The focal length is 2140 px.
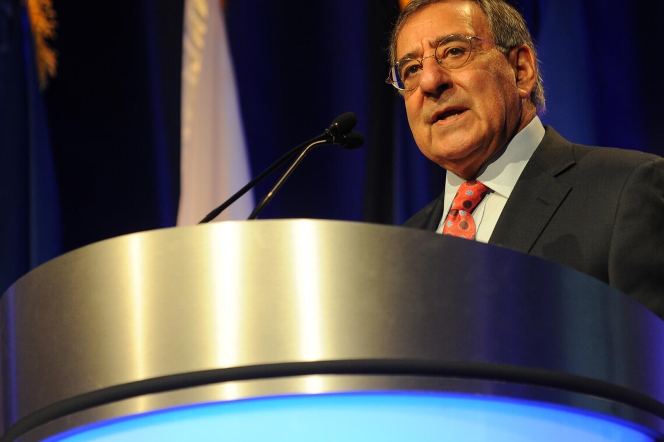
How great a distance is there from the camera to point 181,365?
1814 mm

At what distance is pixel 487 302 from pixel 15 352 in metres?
0.49

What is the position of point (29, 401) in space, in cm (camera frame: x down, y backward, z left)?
(17, -202, 28)

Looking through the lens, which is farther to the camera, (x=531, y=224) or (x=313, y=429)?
(x=531, y=224)

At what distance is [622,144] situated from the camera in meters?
7.51

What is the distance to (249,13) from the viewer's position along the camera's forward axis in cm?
850

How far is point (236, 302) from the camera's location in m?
1.82

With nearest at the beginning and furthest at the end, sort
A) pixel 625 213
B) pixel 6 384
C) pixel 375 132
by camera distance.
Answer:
pixel 6 384, pixel 625 213, pixel 375 132

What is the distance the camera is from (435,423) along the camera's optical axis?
6.10 ft

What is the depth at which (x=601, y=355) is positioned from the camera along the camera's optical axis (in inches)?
78.0

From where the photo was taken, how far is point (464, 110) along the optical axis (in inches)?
169

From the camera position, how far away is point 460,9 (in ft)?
14.7

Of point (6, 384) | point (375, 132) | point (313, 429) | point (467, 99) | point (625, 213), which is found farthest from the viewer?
point (375, 132)

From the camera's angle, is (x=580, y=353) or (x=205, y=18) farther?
(x=205, y=18)

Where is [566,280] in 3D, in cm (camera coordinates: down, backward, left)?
(5, -198, -22)

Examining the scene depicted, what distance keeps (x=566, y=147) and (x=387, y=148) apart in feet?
11.9

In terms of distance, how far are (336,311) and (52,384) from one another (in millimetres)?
304

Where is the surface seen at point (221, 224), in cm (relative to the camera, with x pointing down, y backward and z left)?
(0, -185, 9)

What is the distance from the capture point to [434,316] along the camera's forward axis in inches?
73.0

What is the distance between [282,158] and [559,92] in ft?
13.2

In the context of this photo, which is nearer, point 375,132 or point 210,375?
point 210,375

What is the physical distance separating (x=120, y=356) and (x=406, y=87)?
2.71m

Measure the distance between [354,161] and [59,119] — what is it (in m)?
1.15
